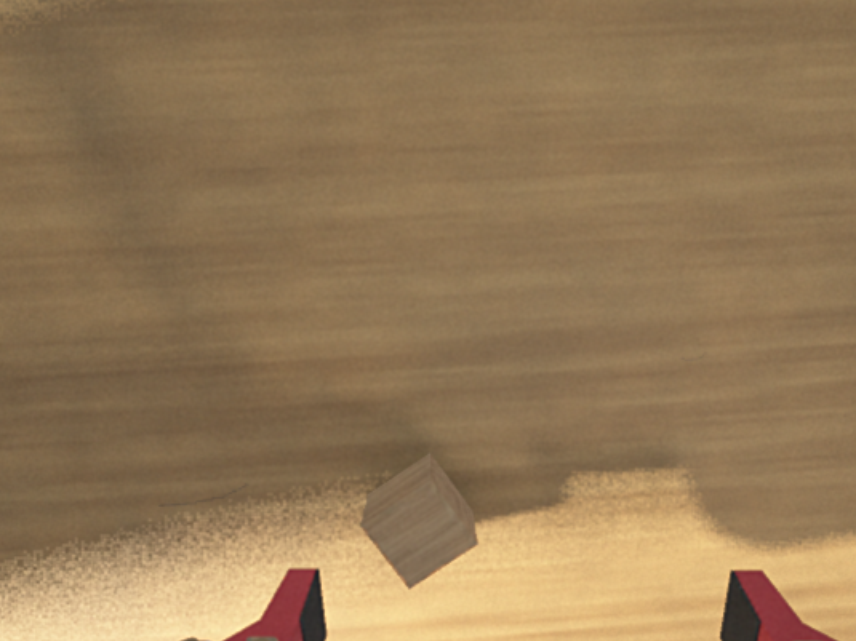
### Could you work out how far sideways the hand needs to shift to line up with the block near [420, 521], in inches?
left by 1.1 inches

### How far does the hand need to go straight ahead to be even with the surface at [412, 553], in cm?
1.5 centimeters

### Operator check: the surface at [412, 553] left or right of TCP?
left

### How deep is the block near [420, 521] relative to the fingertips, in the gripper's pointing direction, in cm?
1.7 centimeters

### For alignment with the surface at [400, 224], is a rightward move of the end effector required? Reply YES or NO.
NO

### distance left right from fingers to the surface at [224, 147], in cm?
left by 8.3 centimeters

